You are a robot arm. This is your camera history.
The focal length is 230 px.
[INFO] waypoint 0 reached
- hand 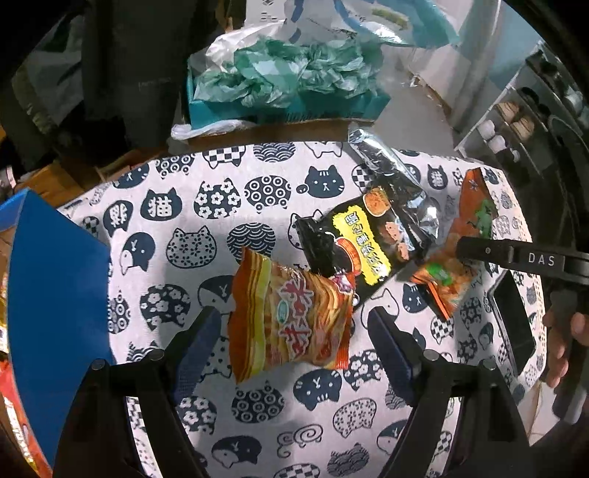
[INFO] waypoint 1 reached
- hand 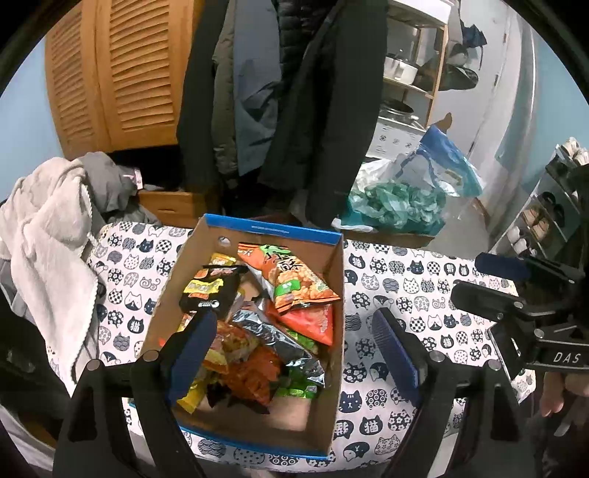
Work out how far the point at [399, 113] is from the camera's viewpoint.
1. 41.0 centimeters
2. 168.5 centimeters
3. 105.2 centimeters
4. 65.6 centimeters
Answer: 4. 65.6 centimeters
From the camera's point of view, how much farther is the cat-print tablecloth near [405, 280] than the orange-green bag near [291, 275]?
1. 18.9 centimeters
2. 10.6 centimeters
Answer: 1. 18.9 centimeters
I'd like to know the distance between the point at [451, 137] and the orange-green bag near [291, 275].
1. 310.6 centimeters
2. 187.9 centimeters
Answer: 2. 187.9 centimeters
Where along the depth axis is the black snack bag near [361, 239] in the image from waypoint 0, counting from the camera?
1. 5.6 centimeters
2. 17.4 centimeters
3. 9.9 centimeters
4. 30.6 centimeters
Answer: 2. 17.4 centimeters
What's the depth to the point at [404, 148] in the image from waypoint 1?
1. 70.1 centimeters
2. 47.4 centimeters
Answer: 1. 70.1 centimeters
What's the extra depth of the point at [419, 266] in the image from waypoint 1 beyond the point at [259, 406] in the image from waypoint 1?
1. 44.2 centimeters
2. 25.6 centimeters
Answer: 2. 25.6 centimeters
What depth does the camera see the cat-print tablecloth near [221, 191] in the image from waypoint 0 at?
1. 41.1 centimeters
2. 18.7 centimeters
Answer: 2. 18.7 centimeters
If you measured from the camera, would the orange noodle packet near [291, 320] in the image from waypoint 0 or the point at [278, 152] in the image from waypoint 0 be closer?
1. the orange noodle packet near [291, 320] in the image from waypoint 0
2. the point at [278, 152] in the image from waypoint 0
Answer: 1. the orange noodle packet near [291, 320] in the image from waypoint 0
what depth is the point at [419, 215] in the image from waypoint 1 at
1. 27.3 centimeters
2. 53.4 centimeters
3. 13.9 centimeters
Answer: 2. 53.4 centimeters
